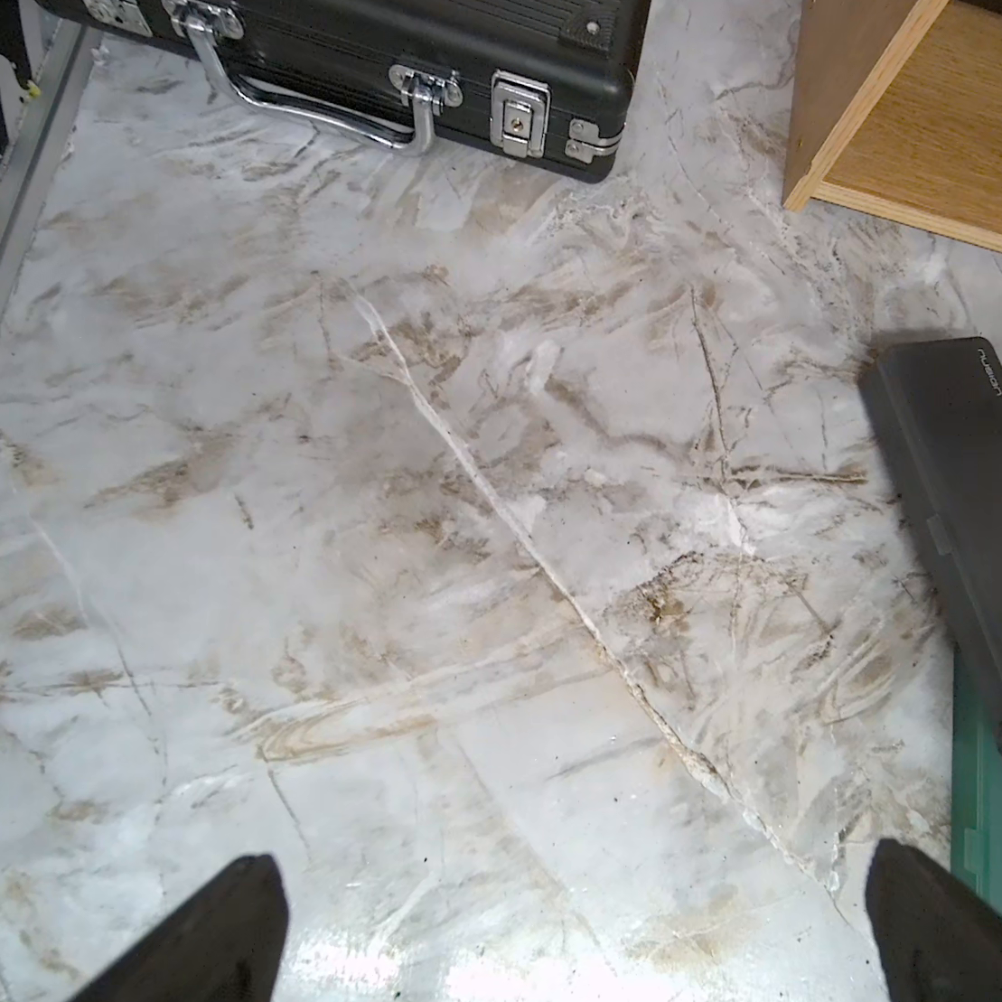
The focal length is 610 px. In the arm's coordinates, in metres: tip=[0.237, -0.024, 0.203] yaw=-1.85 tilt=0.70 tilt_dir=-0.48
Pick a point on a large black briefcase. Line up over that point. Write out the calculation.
Large black briefcase: at (377, 29)
Going straight down, the gripper lands at: (506, 748)
Gap right in the picture ≈ -0.067 m
Gap up in the picture ≈ 0.292 m
Picture right, in the arm's axes = (cos(yaw), sin(yaw)) = (cos(-1.85), sin(-1.85)) = (-0.276, -0.961)
Picture up, in the arm's axes = (-sin(yaw), cos(yaw)) = (0.961, -0.276)
Move = gap right * picture right + gap up * picture up = -0.067 * (-0.276, -0.961) + 0.292 * (0.961, -0.276) = (0.299, -0.016) m
Target = tip + move = (0.237, -0.024) + (0.299, -0.016) = (0.536, -0.040) m
Distance to move = sqrt(0.299^2 + (-0.016)^2) = 0.299 m
Already lined up (within 0.02 m)? 0.299 >= 0.02, so no
